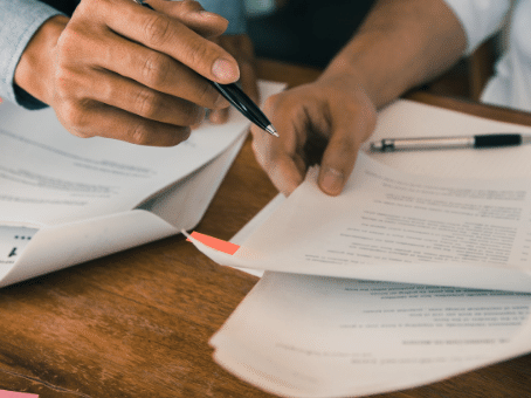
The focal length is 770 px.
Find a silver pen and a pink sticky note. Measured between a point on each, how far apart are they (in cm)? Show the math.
Silver pen: at (456, 141), depth ~ 62.7 cm
Pink sticky note: at (215, 242), depth ~ 45.4 cm
Gap across the image ~ 18.8 cm
Depth gap = 62.7 - 45.4 = 17.3 cm
Total distance = sqrt(gap across the image**2 + depth gap**2) = sqrt(18.8**2 + 17.3**2) = 25.5 cm
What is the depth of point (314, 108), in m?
0.618
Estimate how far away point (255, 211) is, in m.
0.574
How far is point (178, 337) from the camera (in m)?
0.475
